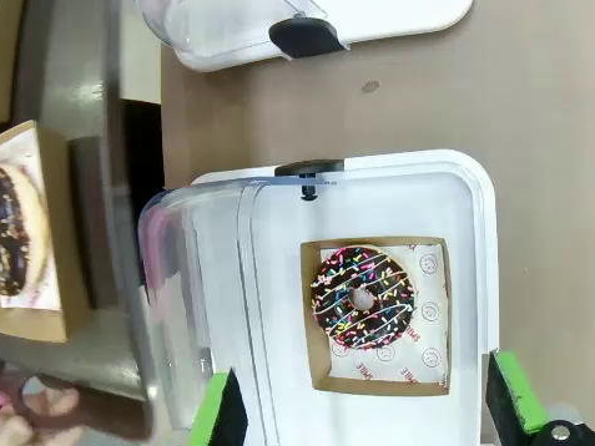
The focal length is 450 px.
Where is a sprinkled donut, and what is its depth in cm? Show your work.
Location: (361, 290)
Opposite edges: (311, 297), (413, 297)
Size in the image = 413 - 311 = 102 px
True size ~ 9.0 cm
Depth = focal length * true size / size in the image = 450 * 9.0 / 102 = 39.7 cm
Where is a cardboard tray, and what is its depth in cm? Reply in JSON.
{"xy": [319, 359], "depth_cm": 42.0}
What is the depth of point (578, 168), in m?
0.36
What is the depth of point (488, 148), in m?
0.38
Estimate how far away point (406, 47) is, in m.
0.39
